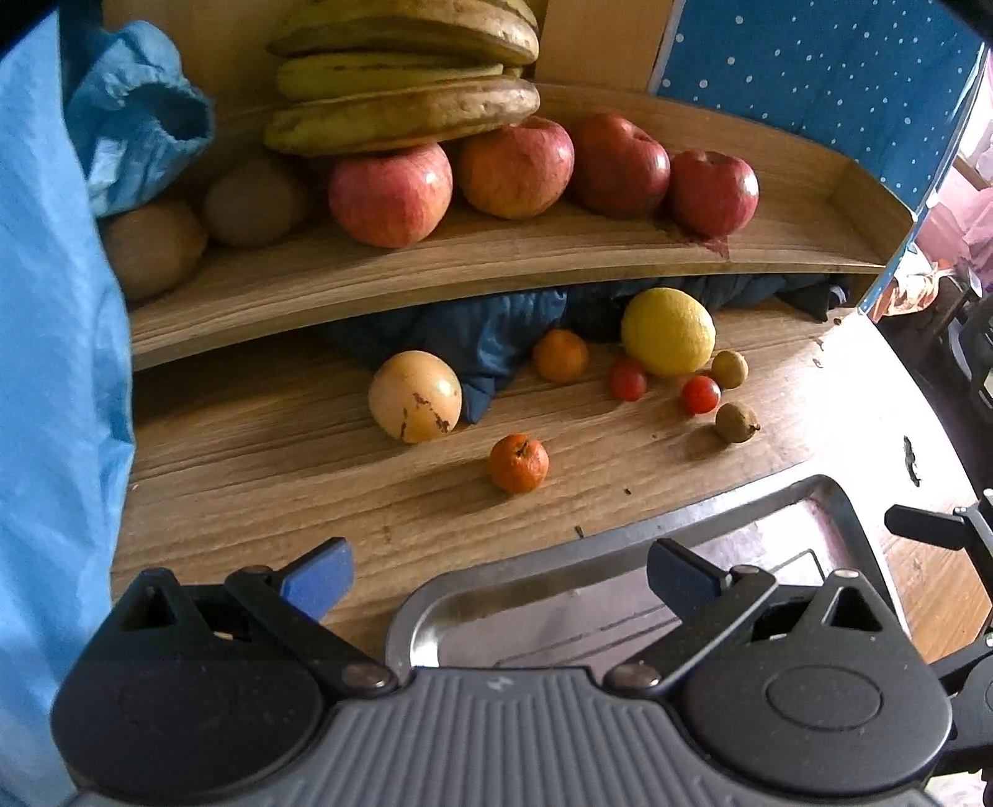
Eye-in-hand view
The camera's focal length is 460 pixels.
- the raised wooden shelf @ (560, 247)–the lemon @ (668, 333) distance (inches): 3.1
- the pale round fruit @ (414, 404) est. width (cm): 4.7
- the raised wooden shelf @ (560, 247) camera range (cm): 24.1
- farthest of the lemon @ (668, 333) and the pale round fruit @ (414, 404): lemon
